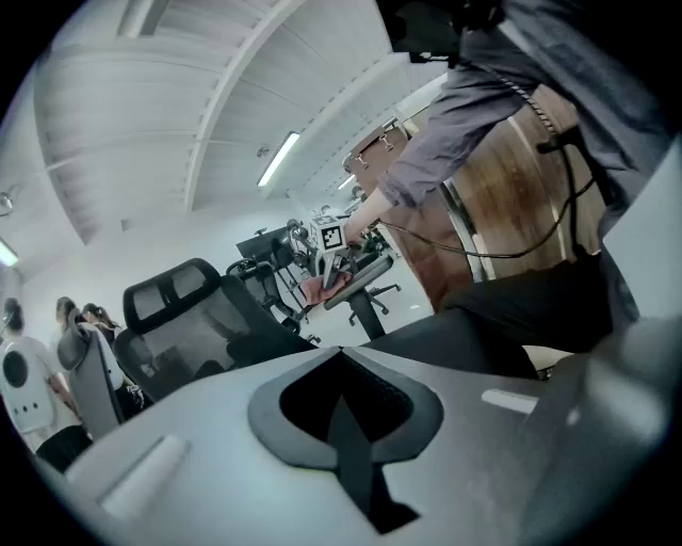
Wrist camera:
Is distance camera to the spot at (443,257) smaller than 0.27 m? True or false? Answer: False.
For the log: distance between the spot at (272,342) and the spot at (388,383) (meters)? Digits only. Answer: 0.517
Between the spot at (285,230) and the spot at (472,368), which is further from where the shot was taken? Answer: spot at (285,230)
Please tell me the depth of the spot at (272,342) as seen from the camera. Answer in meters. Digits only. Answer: 0.477
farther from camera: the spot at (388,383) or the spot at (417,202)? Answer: spot at (417,202)
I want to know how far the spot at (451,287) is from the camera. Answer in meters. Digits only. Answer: 0.678
